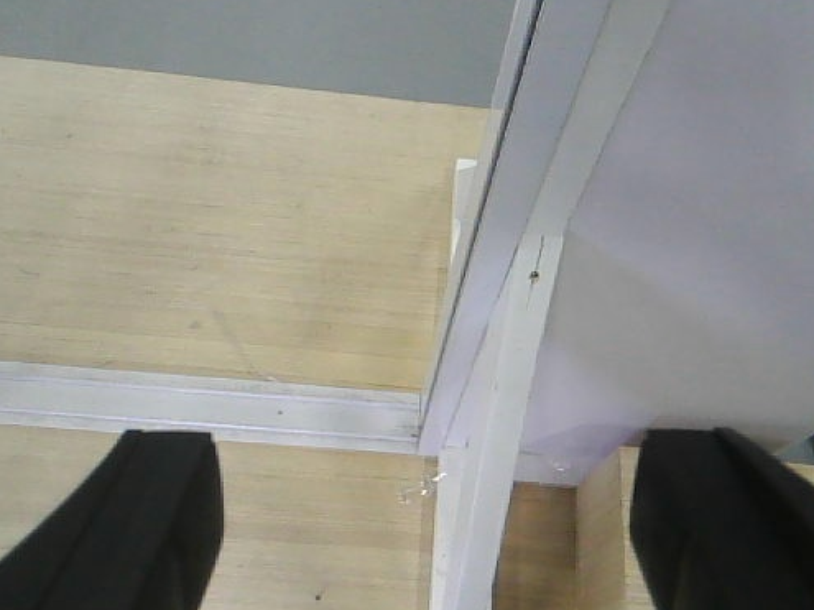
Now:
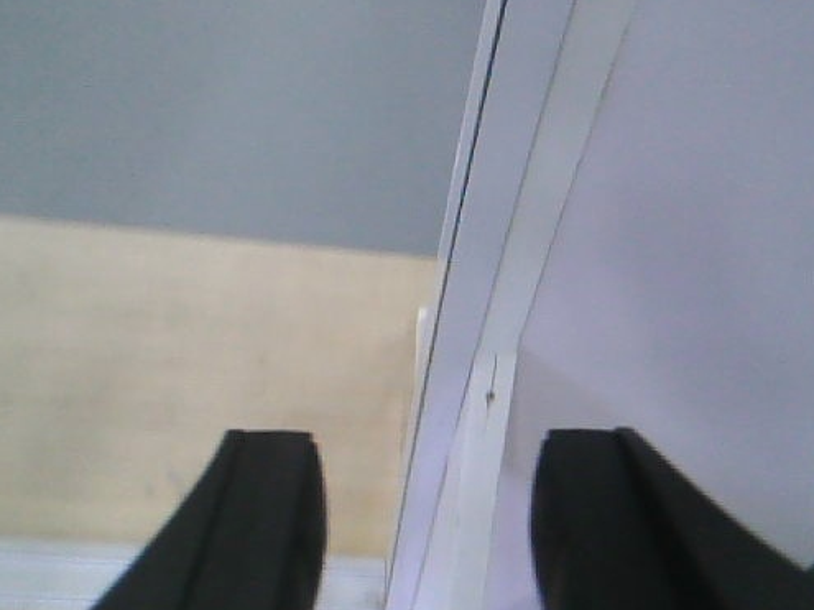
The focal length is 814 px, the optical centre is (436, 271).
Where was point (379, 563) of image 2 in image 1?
[414, 398]
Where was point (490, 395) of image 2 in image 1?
[535, 274]
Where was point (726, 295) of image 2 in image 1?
[785, 186]
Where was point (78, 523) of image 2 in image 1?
[130, 356]
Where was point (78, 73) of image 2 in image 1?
out of view
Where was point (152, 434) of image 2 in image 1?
[195, 275]
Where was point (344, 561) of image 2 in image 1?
[380, 394]
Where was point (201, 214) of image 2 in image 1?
[234, 49]
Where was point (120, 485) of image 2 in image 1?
[168, 322]
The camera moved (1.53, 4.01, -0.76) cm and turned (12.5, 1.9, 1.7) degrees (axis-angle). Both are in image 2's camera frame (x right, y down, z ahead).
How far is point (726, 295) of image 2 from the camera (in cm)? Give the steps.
In image 1: (785, 186)
Lens distortion: small
With the camera's turn undone = (785, 186) rotated by (-12.5, -1.9, -1.7) degrees = (753, 354)
Parallax in y = 354 - 295 = 59 px
Pixels from centre = 354 - 271 = 83 px
Depth = (focal length * move down - pixels from centre * move ahead) / parallax = (814 * 4.01 - 83 * (-0.76)) / 59 = (3264.14 - (-63.08)) / 59 = 3327.22 / 59 = 56.4 cm
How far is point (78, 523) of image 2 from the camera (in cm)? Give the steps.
In image 1: (130, 356)
Lens distortion: small
With the camera's turn undone = (130, 356) rotated by (-12.5, -1.9, -1.7) degrees = (88, 556)
Parallax in y = 556 - 523 = 33 px
Pixels from centre = 556 - 271 = 285 px
Depth = (focal length * move down - pixels from centre * move ahead) / parallax = (814 * 4.01 - 285 * (-0.76)) / 33 = (3264.14 - (-216.6)) / 33 = 3480.74 / 33 = 105.5 cm
